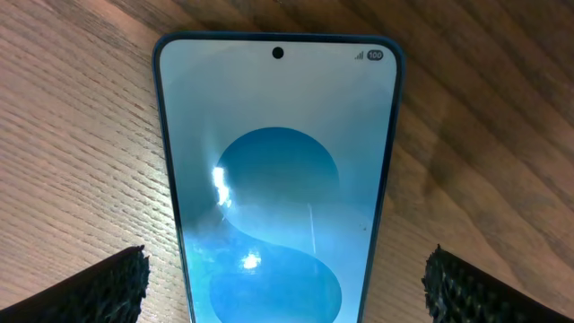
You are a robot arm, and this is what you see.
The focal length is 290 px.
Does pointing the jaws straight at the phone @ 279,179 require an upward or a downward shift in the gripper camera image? Up.
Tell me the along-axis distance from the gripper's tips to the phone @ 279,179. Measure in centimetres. 1.7 centimeters.
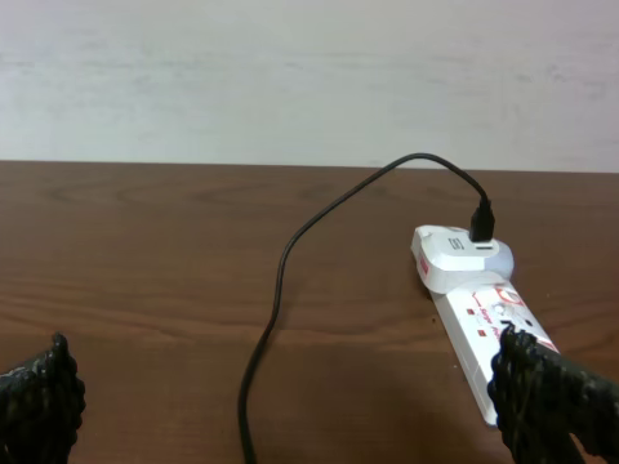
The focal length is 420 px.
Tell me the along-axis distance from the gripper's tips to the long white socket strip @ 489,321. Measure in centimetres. 17.0 centimeters.
